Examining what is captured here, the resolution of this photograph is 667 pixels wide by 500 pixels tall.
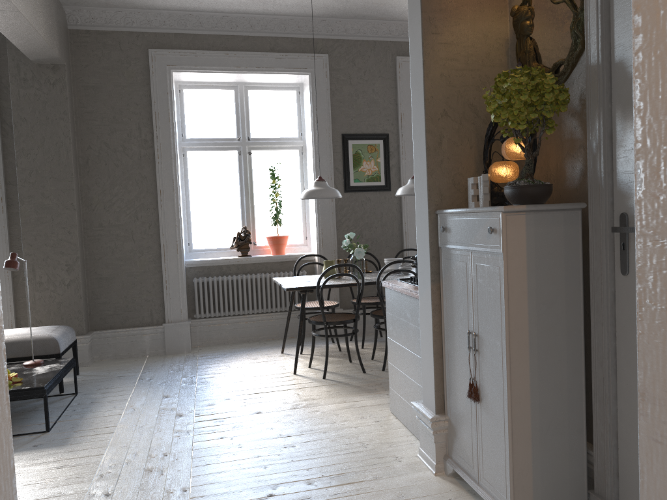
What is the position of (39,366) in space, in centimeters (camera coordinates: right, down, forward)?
(-232, 85, 419)

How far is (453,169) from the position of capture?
2.80m

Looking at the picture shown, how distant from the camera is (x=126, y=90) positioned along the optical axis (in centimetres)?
553

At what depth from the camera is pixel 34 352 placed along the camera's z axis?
4431 mm

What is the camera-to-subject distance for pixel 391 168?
20.5 ft

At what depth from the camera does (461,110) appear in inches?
110

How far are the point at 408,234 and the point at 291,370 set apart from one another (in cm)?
214

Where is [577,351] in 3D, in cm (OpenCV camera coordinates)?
(86, 40, 227)

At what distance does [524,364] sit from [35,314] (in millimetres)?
4679

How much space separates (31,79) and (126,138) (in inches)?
36.0

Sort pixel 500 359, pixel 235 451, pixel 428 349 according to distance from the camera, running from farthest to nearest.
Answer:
pixel 235 451
pixel 428 349
pixel 500 359

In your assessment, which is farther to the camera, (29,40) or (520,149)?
(29,40)

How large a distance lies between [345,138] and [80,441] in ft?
12.5

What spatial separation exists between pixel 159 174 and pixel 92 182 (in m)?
0.62

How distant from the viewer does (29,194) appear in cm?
518

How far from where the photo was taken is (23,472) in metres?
3.06

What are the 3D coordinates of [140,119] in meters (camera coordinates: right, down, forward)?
(-2.11, -1.26, 5.58)

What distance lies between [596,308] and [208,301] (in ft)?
14.9

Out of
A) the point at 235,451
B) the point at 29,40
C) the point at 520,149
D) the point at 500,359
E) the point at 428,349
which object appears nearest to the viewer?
the point at 500,359

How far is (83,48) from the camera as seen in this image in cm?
543

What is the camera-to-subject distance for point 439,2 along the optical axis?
274 centimetres

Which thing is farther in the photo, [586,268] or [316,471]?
[316,471]

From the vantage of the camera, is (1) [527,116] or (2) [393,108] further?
(2) [393,108]
